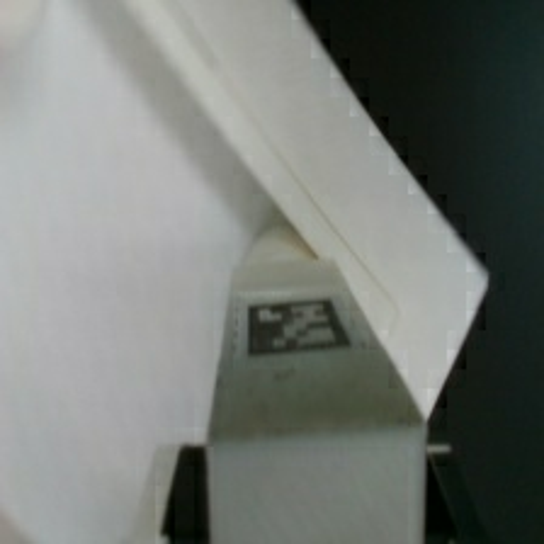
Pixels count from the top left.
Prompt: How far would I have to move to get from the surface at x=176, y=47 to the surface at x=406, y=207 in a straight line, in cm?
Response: about 7.2 cm

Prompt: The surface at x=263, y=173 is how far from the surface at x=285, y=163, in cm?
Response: about 0.7 cm

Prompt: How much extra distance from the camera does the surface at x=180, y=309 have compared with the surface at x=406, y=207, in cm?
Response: about 2.9 cm

